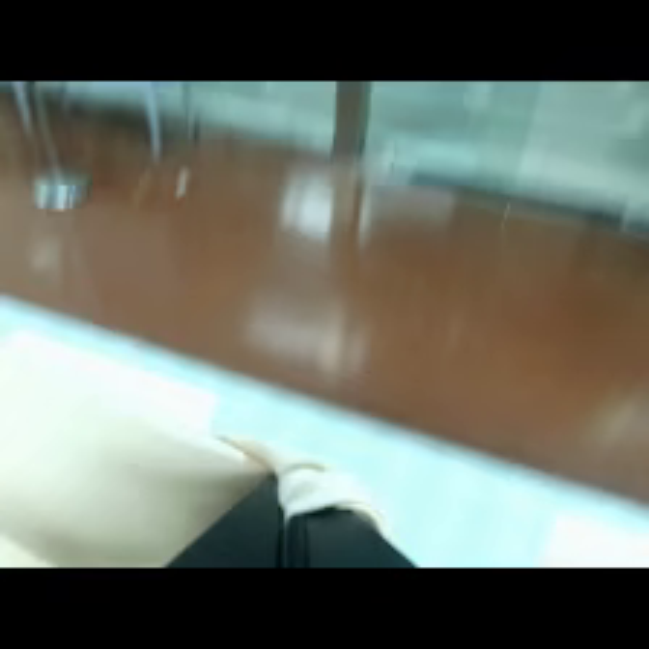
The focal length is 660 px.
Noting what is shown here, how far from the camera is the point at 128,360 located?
1.01 m

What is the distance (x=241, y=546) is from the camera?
0.14 m

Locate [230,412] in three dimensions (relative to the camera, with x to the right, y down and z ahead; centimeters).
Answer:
(-7.1, 7.3, 92.1)

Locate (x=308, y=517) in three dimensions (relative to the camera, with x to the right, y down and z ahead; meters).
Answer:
(0.007, 0.038, 0.163)

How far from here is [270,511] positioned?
0.17 m

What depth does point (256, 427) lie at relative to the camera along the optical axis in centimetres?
90.2

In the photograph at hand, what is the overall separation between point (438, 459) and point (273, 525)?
0.73 meters

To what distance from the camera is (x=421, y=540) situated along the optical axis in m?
0.77

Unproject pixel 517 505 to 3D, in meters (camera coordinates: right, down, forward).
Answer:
(0.286, 0.177, 0.809)

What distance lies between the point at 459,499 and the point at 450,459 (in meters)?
0.06

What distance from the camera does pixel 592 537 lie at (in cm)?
78.5

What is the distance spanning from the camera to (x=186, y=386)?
973 millimetres

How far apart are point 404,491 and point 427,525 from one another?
2.11 inches

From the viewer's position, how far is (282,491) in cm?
18.1

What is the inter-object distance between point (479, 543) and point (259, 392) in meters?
0.36

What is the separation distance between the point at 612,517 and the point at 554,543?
94mm

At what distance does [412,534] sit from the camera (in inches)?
30.72

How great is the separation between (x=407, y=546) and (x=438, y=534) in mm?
42
